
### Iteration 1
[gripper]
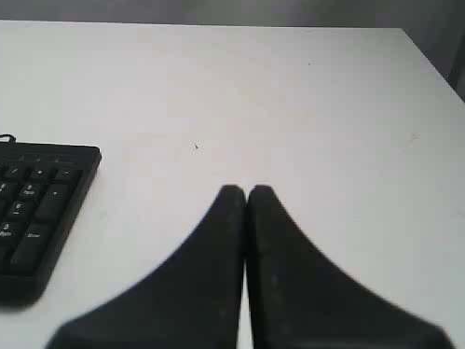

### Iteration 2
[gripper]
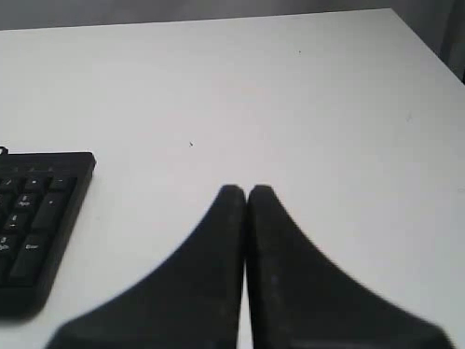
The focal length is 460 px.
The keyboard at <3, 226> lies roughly 27.4 cm from the fingertips.
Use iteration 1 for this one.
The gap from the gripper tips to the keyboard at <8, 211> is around 27.5 cm.
